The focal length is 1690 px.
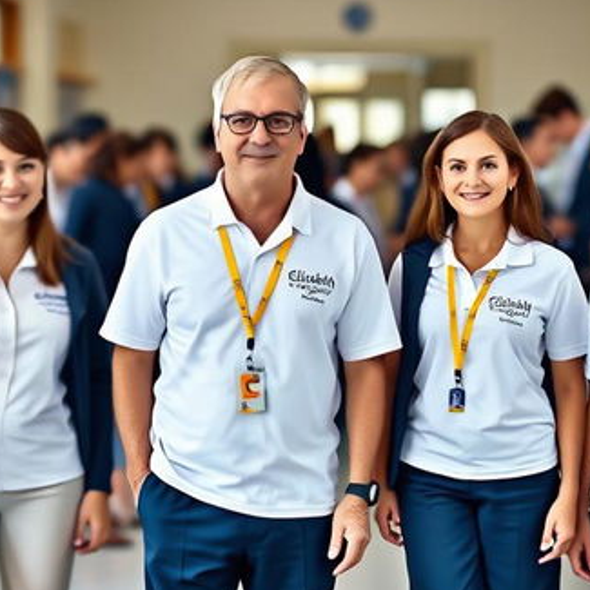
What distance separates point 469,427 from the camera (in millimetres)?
2969

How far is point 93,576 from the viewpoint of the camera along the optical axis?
5.68 meters

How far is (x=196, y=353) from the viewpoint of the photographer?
2.81 meters

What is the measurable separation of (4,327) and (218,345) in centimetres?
45

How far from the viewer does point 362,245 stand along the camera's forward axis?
113 inches

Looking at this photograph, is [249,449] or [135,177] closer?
[249,449]

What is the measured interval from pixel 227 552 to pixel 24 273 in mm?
647

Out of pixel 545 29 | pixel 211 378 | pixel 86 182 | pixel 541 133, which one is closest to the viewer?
pixel 211 378

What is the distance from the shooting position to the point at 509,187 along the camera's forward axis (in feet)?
9.94

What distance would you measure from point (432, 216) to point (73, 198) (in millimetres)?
3202

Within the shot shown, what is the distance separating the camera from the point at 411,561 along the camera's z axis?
10.0ft

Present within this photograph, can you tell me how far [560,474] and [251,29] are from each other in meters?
12.3

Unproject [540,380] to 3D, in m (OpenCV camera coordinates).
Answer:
(0.44, 0.15, 3.01)

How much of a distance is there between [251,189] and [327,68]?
1252 cm

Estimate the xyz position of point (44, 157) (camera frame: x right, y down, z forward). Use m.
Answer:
(-0.45, -0.25, 3.10)

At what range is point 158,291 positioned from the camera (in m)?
2.83

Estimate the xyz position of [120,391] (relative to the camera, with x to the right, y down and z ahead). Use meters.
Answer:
(-0.30, 0.17, 2.91)

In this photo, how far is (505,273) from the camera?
2.99 meters

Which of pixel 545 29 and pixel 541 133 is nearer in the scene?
pixel 541 133

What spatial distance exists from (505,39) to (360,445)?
12342mm

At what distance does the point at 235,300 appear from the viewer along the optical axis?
110 inches

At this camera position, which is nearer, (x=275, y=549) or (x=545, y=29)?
(x=275, y=549)

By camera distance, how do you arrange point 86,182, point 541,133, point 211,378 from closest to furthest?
point 211,378 → point 86,182 → point 541,133
